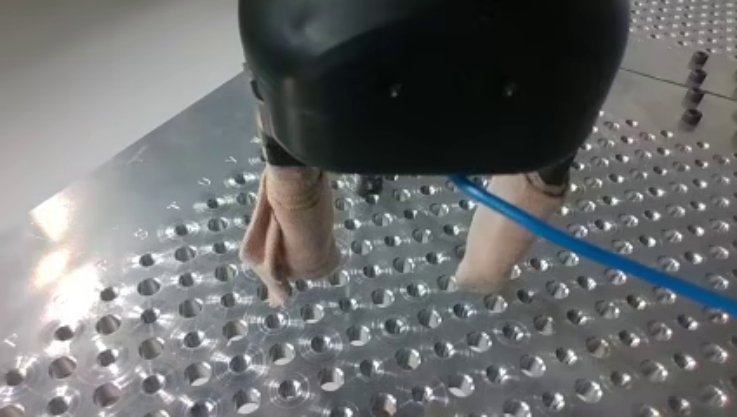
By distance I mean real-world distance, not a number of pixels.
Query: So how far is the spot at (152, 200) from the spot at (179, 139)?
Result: It comes to 4.6 cm.
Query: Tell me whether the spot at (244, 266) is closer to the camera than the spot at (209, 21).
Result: Yep
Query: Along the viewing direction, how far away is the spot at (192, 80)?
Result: The spot at (192, 80) sits about 31.5 cm away.
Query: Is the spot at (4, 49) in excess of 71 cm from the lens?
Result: Nope
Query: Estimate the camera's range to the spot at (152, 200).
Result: Maybe 23.9 cm.
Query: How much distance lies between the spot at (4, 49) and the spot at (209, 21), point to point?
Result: roughly 12.8 cm
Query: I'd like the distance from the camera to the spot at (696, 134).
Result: About 30.9 cm.
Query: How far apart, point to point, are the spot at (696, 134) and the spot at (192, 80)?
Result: Best guess: 29.8 cm.
